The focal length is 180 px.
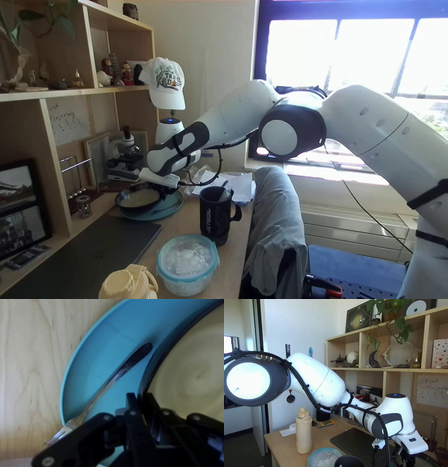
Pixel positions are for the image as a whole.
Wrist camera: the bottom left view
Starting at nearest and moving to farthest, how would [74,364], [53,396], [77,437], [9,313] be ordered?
[77,437] < [9,313] < [74,364] < [53,396]

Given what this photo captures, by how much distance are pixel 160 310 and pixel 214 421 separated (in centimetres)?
10.8

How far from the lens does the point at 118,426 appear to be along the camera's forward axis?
0.397ft

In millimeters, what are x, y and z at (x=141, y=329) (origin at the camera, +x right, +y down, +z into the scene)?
(29, -52, 179)

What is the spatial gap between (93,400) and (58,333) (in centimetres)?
8.0

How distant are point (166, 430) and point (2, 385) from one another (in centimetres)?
15.6

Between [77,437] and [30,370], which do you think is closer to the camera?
[77,437]

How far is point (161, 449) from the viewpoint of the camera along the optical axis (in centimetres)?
9.5

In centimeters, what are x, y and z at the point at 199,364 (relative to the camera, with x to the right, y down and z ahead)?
(9.5, -2.0, 20.3)

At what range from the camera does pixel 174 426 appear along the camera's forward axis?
0.347 feet

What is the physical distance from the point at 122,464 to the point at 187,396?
0.162 m

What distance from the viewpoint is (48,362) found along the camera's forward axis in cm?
17.5

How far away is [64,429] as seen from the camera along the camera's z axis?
0.199 m

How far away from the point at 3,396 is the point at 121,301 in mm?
146

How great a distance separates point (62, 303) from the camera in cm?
15.3

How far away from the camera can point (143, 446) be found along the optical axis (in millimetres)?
88

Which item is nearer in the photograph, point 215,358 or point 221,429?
point 221,429

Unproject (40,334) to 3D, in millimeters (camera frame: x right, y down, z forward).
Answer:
(-63, -43, 161)

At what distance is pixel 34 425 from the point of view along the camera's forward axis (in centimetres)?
20.7

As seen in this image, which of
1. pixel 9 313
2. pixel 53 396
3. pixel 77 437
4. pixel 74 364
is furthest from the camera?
pixel 53 396

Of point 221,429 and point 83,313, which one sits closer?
point 221,429

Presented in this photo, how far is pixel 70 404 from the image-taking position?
196mm

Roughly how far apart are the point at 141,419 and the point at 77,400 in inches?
3.83
